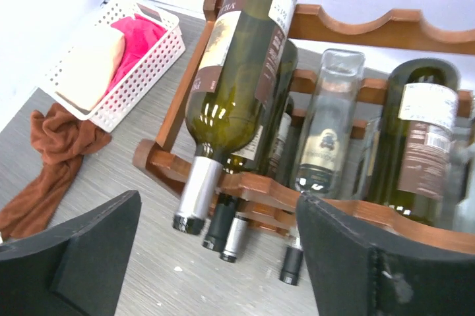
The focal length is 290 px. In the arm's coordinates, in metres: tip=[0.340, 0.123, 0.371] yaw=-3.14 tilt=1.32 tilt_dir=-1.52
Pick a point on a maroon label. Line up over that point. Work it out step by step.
Maroon label: pixel (427, 141)
Where the gripper would land: (258, 263)
Gap right in the picture: about 0.192 m
Gap up in the picture: about 0.095 m
Picture right, in the arm's axes = (cos(yaw), sin(yaw)) = (cos(-3.14), sin(-3.14)) = (-1.000, -0.002)
Picture up, in the arm's axes = (-sin(yaw), cos(yaw)) = (0.002, -1.000)
Move = gap right * picture right + gap up * picture up = 0.192 * (-1.000, -0.002) + 0.095 * (0.002, -1.000) = (-0.192, -0.095) m
New position = tip + move = (0.340, 0.123) + (-0.192, -0.095) = (0.148, 0.028) m
Length of the move = sqrt((-0.192)^2 + (-0.095)^2) = 0.214 m
Lined up to begin with (within 0.02 m)? 0.214 >= 0.02, so no
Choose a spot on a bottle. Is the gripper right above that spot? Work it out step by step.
Bottle: pixel (227, 105)
Where the gripper would land: (258, 263)
Gap right in the picture: about -0.002 m
Gap up in the picture: about 0.101 m
Picture right, in the arm's axes = (cos(yaw), sin(yaw)) = (cos(-3.14), sin(-3.14)) = (-1.000, -0.002)
Picture up, in the arm's axes = (-sin(yaw), cos(yaw)) = (0.002, -1.000)
Move = gap right * picture right + gap up * picture up = -0.002 * (-1.000, -0.002) + 0.101 * (0.002, -1.000) = (0.002, -0.101) m
New position = tip + move = (0.340, 0.123) + (0.002, -0.101) = (0.342, 0.022) m
Length of the move = sqrt(0.002^2 + (-0.101)^2) = 0.101 m
Lined up (within 0.02 m)? 0.101 >= 0.02, so no
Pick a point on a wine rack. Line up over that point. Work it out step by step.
Wine rack: pixel (398, 31)
Where the gripper would land: (258, 263)
Gap right in the picture: about 0.169 m
Gap up in the picture: about 0.194 m
Picture right, in the arm's axes = (cos(yaw), sin(yaw)) = (cos(-3.14), sin(-3.14)) = (-1.000, -0.002)
Picture up, in the arm's axes = (-sin(yaw), cos(yaw)) = (0.002, -1.000)
Move = gap right * picture right + gap up * picture up = 0.169 * (-1.000, -0.002) + 0.194 * (0.002, -1.000) = (-0.169, -0.194) m
New position = tip + move = (0.340, 0.123) + (-0.169, -0.194) = (0.171, -0.071) m
Length of the move = sqrt((-0.169)^2 + (-0.194)^2) = 0.257 m
Lined up to begin with (within 0.02 m)? 0.257 >= 0.02, so no
